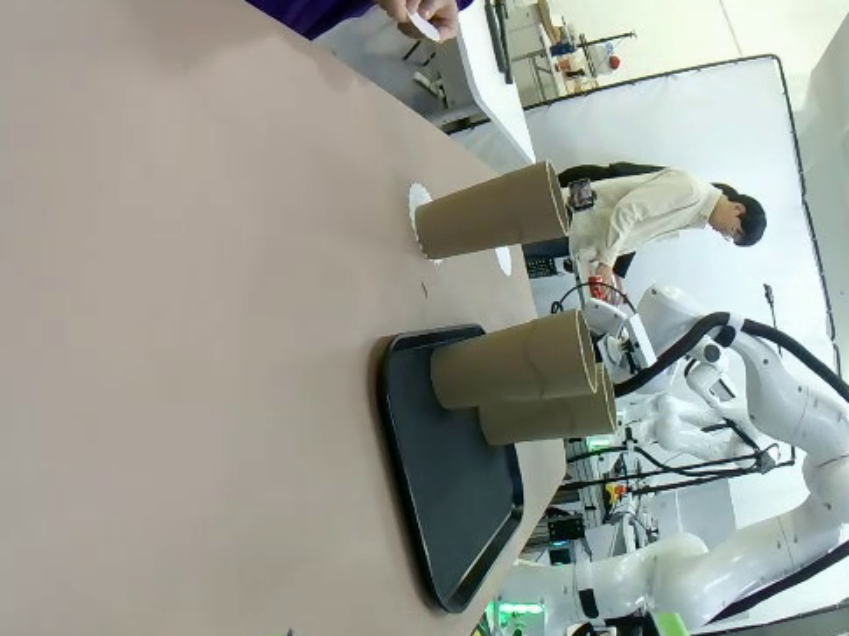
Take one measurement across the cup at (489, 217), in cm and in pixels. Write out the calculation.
Actual size: about 7.1 cm
Endpoints: (484, 183), (495, 247)
Size in the image = sqrt((495 - 484)^2 + (247 - 183)^2) = 65 px
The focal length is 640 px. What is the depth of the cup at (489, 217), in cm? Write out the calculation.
Distance from the camera = focal length * actual size / size in the image = 640 * 7.1 / 65 = 69.9 cm
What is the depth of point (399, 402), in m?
0.559
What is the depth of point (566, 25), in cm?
372.6
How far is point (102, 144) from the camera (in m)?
0.265
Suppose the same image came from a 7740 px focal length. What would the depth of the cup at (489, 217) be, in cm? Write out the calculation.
Distance from the camera = focal length * actual size / size in the image = 7740 * 7.1 / 65 = 845.4 cm
